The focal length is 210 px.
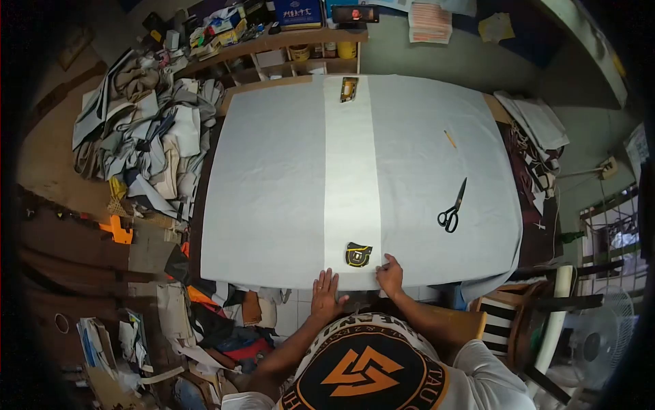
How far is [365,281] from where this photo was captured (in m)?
0.659

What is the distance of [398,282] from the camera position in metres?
0.571

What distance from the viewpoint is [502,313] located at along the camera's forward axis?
0.645 metres

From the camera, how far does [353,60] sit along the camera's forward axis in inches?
33.66

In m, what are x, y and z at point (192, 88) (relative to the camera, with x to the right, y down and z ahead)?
(-0.674, -0.575, 0.689)

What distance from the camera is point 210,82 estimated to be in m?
0.834

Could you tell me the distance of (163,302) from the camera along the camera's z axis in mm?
854

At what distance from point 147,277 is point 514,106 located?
2.466 meters

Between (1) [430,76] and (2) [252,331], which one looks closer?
(1) [430,76]

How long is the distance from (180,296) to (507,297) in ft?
5.774

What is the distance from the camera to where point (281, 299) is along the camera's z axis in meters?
1.400

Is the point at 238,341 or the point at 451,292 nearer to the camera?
the point at 451,292

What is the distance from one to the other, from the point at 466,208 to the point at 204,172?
1136 mm

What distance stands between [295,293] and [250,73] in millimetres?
1470

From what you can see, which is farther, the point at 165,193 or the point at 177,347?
the point at 177,347

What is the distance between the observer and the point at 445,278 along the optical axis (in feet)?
2.231

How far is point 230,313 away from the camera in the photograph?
3.524 ft

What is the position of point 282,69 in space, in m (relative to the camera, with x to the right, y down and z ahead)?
(-0.301, -0.793, 0.955)

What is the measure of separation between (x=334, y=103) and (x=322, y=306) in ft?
2.702

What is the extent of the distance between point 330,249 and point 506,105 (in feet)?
4.287

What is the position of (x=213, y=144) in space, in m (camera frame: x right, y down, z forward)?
(-0.591, -0.320, 0.855)
